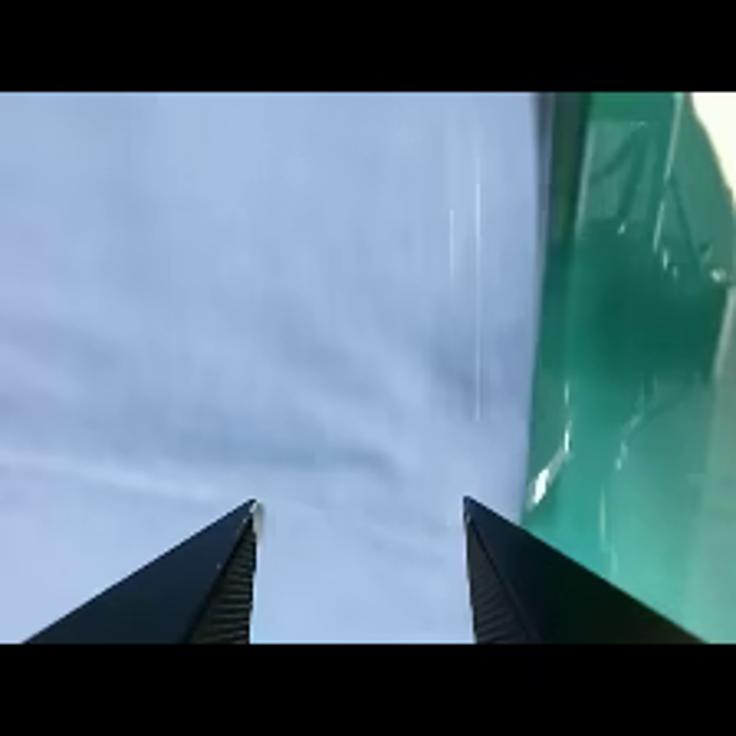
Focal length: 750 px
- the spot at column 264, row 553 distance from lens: 26.9 centimetres
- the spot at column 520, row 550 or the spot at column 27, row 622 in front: The spot at column 520, row 550
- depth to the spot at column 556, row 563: 13.6 centimetres
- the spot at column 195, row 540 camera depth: 14.1 centimetres
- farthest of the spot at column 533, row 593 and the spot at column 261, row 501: The spot at column 261, row 501
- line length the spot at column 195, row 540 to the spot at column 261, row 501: 11.7 centimetres
